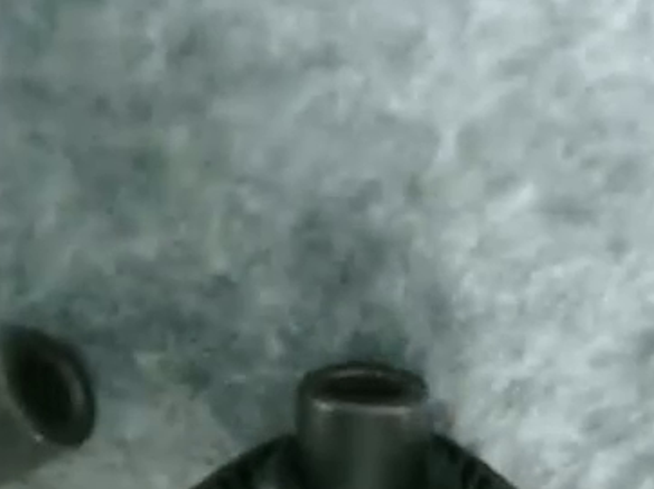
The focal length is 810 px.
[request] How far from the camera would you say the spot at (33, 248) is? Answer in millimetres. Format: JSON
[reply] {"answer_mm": 116}
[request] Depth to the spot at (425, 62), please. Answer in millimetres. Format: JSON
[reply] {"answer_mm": 104}
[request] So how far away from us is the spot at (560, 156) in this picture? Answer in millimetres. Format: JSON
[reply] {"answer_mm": 104}
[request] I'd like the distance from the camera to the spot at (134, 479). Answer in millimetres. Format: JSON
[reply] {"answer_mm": 123}
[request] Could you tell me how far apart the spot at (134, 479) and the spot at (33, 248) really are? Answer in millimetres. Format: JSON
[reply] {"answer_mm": 37}
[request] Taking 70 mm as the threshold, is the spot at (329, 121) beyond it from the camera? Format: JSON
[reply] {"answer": true}
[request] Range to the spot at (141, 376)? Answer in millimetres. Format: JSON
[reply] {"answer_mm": 119}
